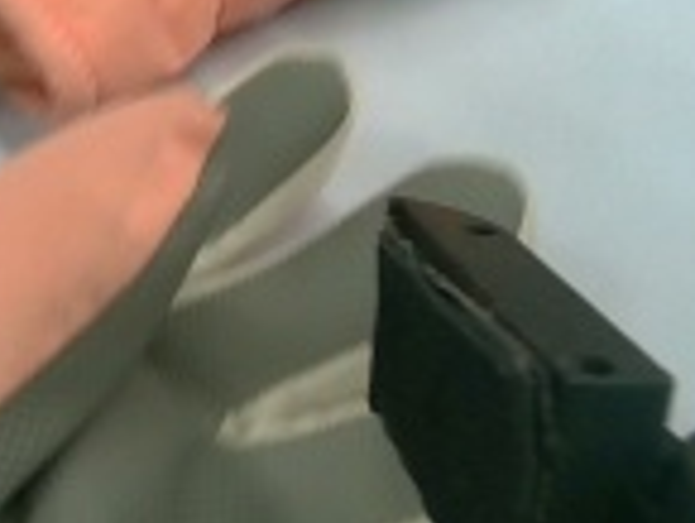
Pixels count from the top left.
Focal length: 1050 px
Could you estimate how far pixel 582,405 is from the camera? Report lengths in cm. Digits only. 7.5
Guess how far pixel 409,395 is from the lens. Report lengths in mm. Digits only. 94
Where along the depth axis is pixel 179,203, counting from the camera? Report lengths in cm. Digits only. 13.5
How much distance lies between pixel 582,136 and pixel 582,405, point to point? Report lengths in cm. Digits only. 15.6
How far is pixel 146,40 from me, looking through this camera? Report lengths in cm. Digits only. 19.9
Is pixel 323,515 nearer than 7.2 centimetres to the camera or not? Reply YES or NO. NO.
